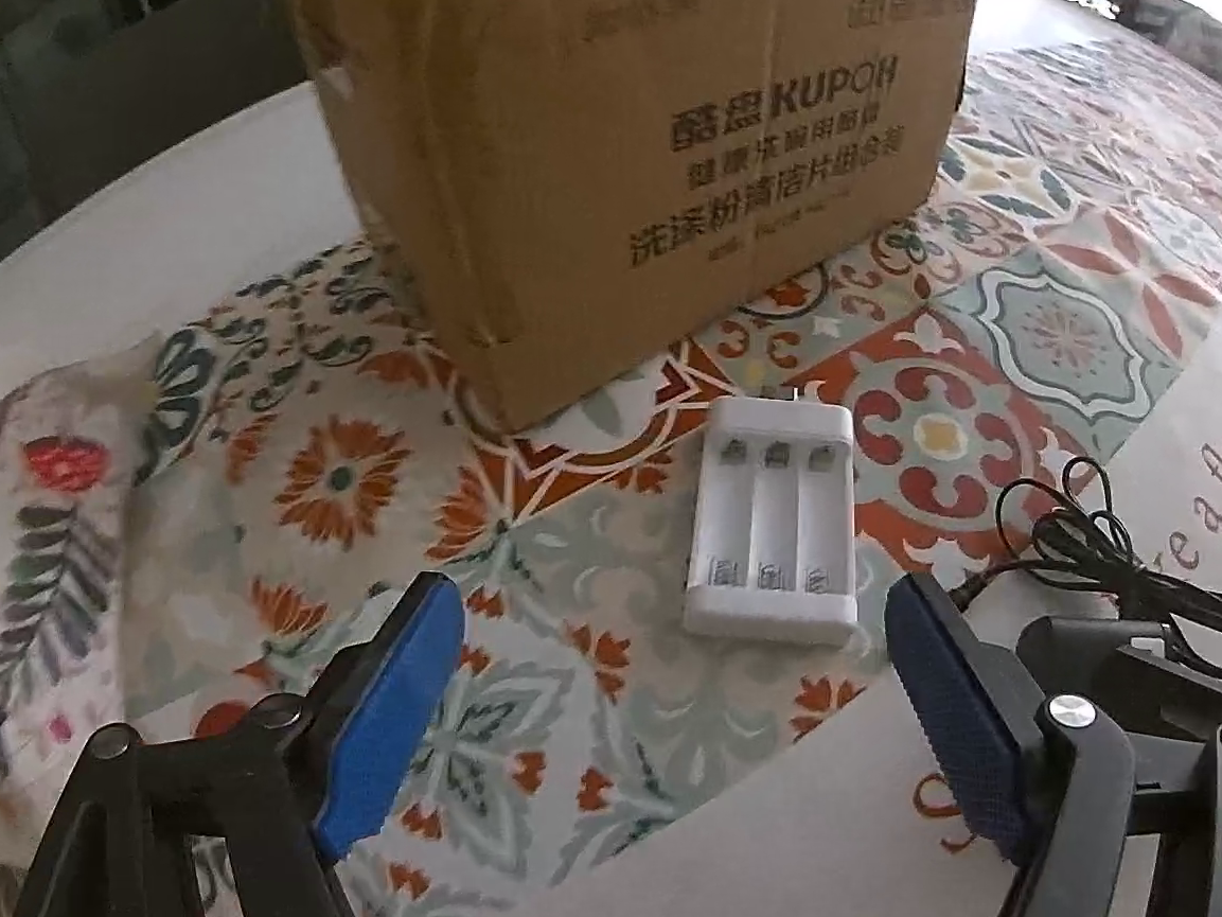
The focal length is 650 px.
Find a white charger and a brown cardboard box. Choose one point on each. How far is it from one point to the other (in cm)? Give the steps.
White charger: pixel (773, 518), depth ≈ 18.9 cm
Brown cardboard box: pixel (607, 106), depth ≈ 14.5 cm
Gap across the image ≈ 11.5 cm
Depth gap = 18.9 − 14.5 = 4.4 cm
Total distance = √(gap across the image² + depth gap²) = √(11.5² + 4.4²) = 12.3 cm
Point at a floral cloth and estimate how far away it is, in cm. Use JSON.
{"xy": [1020, 322], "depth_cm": 25.0}
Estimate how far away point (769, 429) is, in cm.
19.8
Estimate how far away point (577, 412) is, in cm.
22.1
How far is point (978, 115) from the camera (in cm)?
37.5
